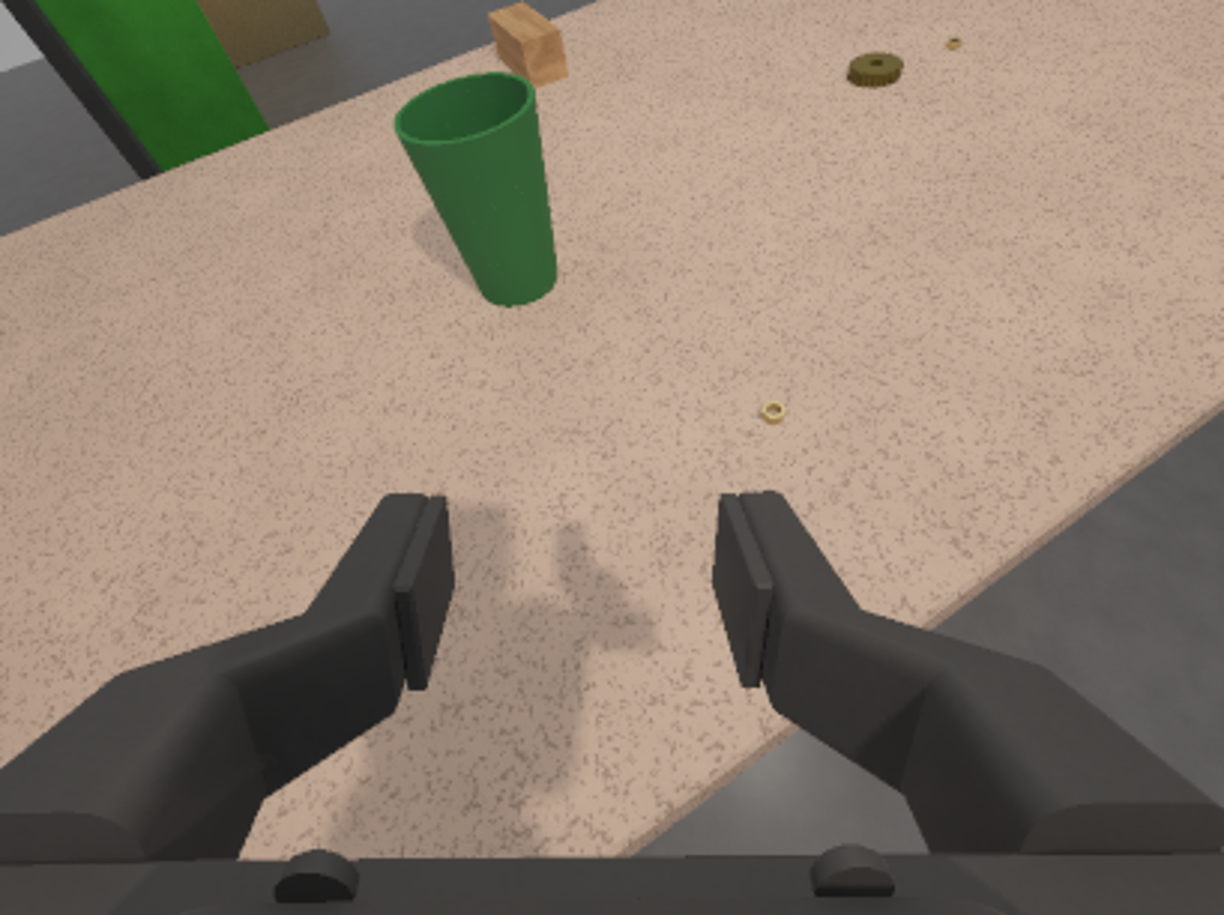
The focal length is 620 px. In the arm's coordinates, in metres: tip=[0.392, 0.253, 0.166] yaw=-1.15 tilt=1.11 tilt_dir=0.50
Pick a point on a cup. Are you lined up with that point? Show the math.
Cup: pixel (486, 180)
Going straight down, the gripper lands at: (660, 749)
Offset right in the picture ≈ -0.057 m
Offset up in the picture ≈ 0.224 m
Picture right, in the arm's axes = (cos(yaw), sin(yaw)) = (cos(-1.15), sin(-1.15)) = (0.408, -0.913)
Picture up, in the arm's axes = (-sin(yaw), cos(yaw)) = (0.913, 0.408)
Move = offset right * picture right + offset up * picture up = -0.057 * (0.408, -0.913) + 0.224 * (0.913, 0.408) = (0.181, 0.143) m
Goal = tip + move = (0.392, 0.253) + (0.181, 0.143) = (0.573, 0.396) m
Distance to move = sqrt(0.181^2 + 0.143^2) = 0.231 m
Lined up (within 0.02 m)? 0.231 >= 0.02, so no
